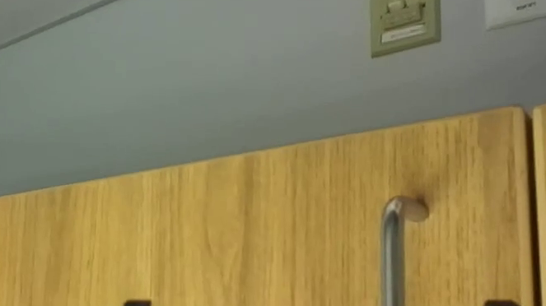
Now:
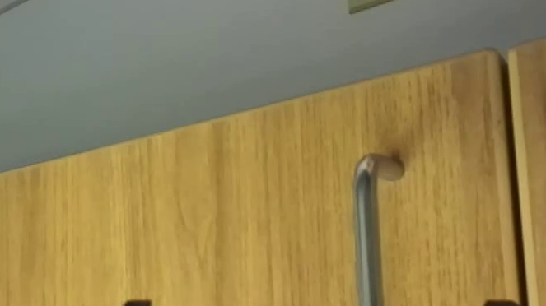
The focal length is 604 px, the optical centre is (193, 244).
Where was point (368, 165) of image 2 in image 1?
[396, 207]
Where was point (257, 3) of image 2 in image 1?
[281, 42]
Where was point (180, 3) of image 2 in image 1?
[207, 38]
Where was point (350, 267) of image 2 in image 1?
[372, 302]
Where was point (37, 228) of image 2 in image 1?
[64, 246]
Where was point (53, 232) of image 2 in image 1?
[80, 251]
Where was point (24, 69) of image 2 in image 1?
[49, 91]
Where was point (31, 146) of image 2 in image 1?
[50, 166]
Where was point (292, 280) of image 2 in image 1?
out of view
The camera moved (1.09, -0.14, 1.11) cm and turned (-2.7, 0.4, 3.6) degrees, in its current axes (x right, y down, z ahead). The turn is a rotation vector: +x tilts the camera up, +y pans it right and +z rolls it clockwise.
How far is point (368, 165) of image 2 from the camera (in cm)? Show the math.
In image 1: (396, 207)
Lens distortion: small
Corrected for the turn = (396, 207) rotated by (2.7, -0.4, -3.6) degrees = (389, 166)
Parallax in x = 389 - 368 = 21 px
Pixels from centre = 389 - 193 = 196 px
Depth = (focal length · move right - pixels from centre · move ahead) / parallax = (604 · 1.09 - 196 · 1.11) / 21 = (658.36 - 217.56) / 21 = 440.8 / 21 = 21.0 cm
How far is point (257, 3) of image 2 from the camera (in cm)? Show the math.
In image 1: (281, 42)
Lens distortion: small
Corrected for the turn = (281, 42) rotated by (2.7, -0.4, -3.6) degrees = (264, 5)
Parallax in x = 264 - 257 = 7 px, too small to triangulate
Depth ≈ 70.4 cm
